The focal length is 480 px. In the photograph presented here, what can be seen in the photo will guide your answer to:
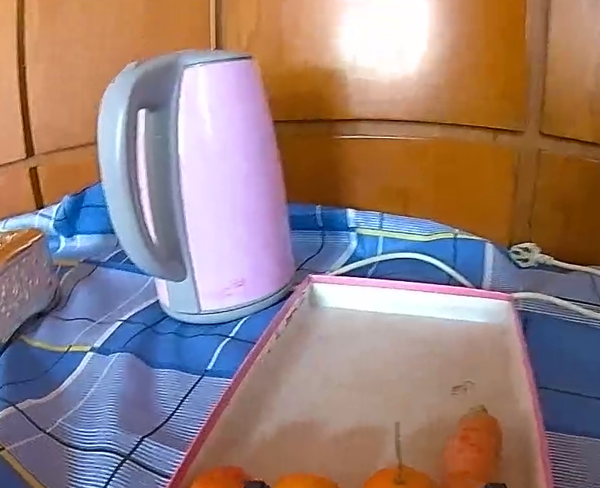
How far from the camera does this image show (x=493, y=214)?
21.55 inches

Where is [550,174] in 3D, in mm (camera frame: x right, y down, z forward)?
(291, -98, 510)

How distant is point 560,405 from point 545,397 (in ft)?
0.04

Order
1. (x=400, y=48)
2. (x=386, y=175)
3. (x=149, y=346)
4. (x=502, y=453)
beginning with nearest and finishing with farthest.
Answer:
(x=502, y=453), (x=149, y=346), (x=400, y=48), (x=386, y=175)

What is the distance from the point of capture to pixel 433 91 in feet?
1.72

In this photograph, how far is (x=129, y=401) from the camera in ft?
1.05

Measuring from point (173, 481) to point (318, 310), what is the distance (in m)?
0.24

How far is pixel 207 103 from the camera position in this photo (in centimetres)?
37.6

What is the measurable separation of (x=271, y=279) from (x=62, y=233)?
46.9cm

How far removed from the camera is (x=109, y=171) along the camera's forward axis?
1.093 feet

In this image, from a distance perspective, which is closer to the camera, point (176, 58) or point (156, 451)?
point (156, 451)

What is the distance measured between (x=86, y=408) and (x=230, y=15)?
485 millimetres

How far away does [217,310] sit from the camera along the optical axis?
42.0 centimetres

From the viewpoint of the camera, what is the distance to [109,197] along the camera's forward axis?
1.120ft

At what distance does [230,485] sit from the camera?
0.654 feet

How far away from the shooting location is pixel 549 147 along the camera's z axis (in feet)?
1.65

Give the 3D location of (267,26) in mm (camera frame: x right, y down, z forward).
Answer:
(-49, -277, 556)

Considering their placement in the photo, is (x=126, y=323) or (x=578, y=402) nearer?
(x=578, y=402)

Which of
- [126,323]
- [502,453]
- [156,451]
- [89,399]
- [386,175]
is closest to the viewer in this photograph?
[502,453]

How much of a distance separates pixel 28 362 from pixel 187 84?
291 millimetres

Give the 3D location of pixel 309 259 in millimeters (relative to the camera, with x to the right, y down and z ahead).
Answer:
(11, 18, 553)

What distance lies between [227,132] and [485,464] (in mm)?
314

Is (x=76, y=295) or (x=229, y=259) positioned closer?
(x=229, y=259)
